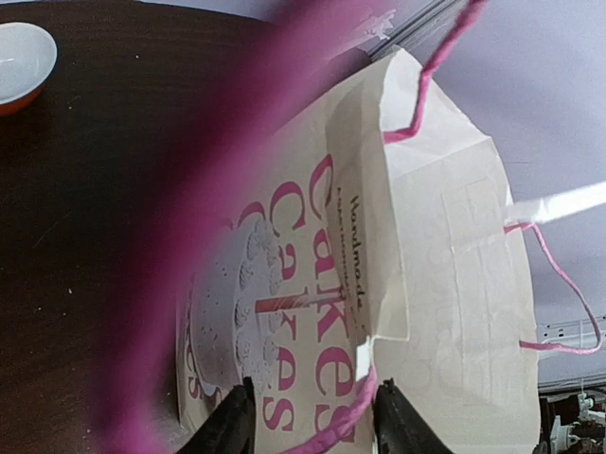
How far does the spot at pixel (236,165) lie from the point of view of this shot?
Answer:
38.1 centimetres
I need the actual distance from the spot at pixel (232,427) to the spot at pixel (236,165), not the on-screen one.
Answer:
34.8 centimetres
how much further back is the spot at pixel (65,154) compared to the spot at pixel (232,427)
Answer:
18.1 centimetres
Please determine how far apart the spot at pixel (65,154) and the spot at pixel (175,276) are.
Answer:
17.5 centimetres
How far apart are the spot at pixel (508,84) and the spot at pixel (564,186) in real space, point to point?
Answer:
26.4 centimetres
